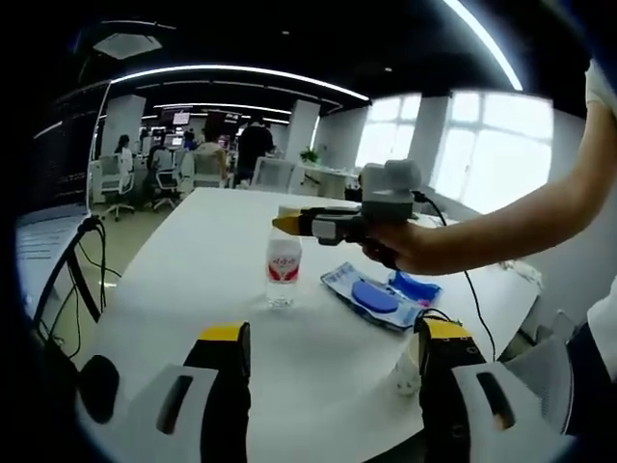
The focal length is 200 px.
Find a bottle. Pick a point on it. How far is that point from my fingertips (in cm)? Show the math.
Where the fingertips would meet: at (324, 316), depth ~ 12.4 cm
Bottle: at (283, 255), depth ~ 28.7 cm
Ahead = object depth - fingertip depth = 28.7 - 12.4 = 16.3 cm
Right of the fingertips ~ -6.2 cm
Down from the fingertips ~ -2.6 cm
Distance = sqrt(ahead**2 + right**2 + down**2) = sqrt(16.3**2 + (-6.2)**2 + (-2.6)**2) = 17.6 cm
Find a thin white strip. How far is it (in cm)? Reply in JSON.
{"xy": [255, 69], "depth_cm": 282.7}
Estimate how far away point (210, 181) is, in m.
2.10
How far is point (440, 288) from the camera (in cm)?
42.8
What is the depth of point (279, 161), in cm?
192.3
